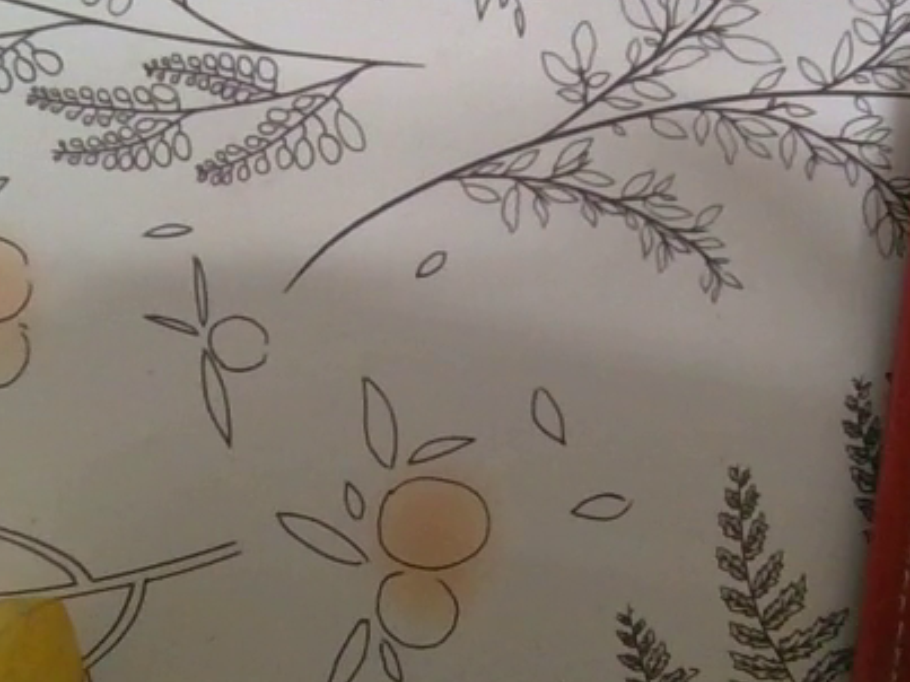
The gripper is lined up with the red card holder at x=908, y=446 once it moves 45 millimeters right and 15 millimeters up.
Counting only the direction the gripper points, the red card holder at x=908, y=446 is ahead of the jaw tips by 14 millimeters.
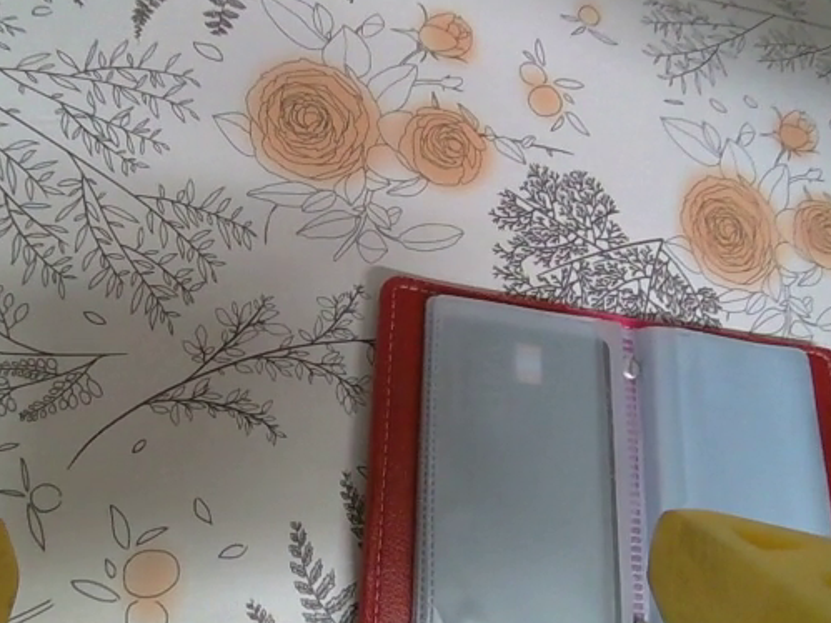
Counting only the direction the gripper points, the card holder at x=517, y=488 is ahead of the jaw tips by 64 millimeters.
